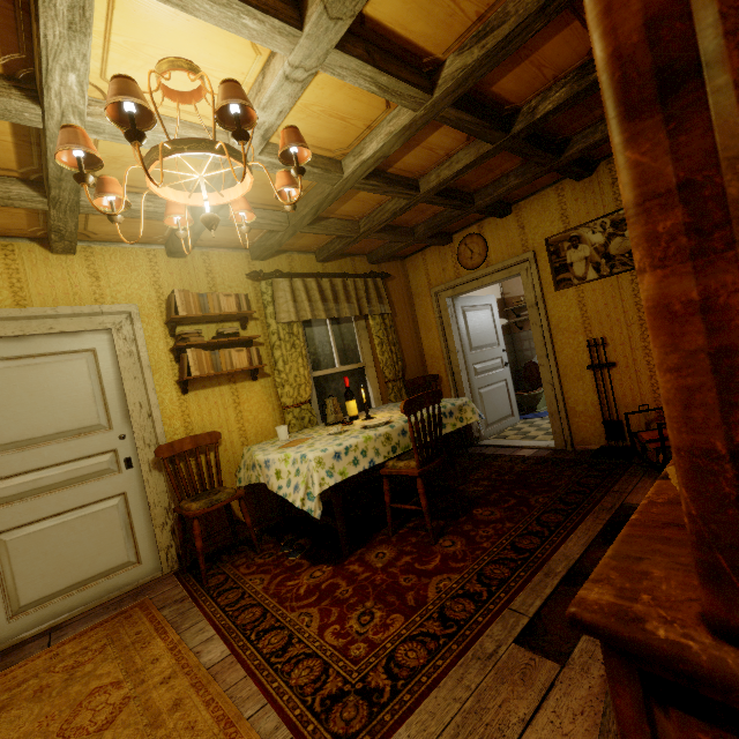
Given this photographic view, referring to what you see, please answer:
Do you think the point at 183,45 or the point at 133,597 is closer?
the point at 183,45

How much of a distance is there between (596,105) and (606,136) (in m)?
0.33

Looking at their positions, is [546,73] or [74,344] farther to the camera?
[74,344]

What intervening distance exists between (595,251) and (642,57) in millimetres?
3892

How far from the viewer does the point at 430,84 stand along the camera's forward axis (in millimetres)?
2045

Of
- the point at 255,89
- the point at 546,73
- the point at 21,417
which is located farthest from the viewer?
the point at 21,417

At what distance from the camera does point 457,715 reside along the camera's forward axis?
145cm

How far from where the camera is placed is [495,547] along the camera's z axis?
254 cm

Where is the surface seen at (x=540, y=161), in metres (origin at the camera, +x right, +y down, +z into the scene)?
(1.45, -1.76, 3.13)

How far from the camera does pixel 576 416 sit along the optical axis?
163 inches

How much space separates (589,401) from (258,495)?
3.66 meters

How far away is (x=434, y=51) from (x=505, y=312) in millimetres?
5934

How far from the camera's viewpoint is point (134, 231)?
10.3ft

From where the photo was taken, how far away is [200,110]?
1.97 meters

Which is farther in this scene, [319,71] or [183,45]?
[319,71]

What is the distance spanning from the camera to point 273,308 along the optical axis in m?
3.94

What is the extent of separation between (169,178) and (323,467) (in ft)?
7.37

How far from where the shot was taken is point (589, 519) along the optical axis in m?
2.68

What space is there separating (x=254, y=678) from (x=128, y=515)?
1.99 m

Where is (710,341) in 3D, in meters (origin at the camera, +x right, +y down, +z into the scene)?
(0.42, -0.03, 0.45)

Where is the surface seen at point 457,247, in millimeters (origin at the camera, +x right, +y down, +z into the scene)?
(1171, -1615, 4898)

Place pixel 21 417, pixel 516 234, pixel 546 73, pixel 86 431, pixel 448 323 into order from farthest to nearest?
pixel 448 323 > pixel 516 234 > pixel 86 431 > pixel 21 417 > pixel 546 73

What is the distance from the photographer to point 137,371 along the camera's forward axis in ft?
10.6
